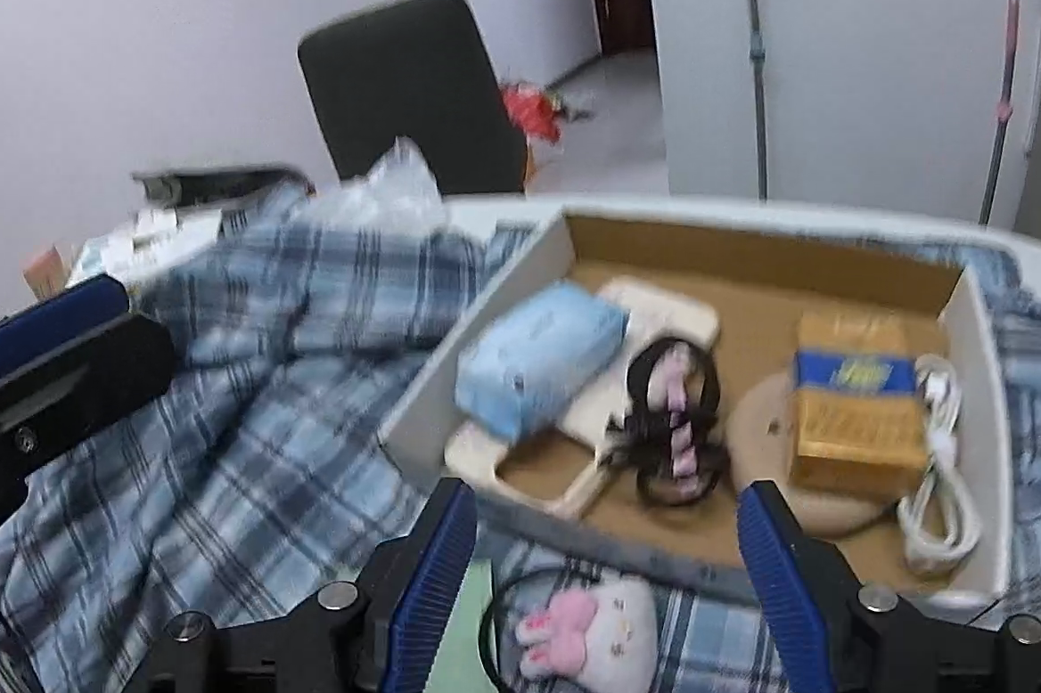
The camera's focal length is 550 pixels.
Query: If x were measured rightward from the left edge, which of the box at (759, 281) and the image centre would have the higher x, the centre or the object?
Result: the object
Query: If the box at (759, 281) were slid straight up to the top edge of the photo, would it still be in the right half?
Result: yes
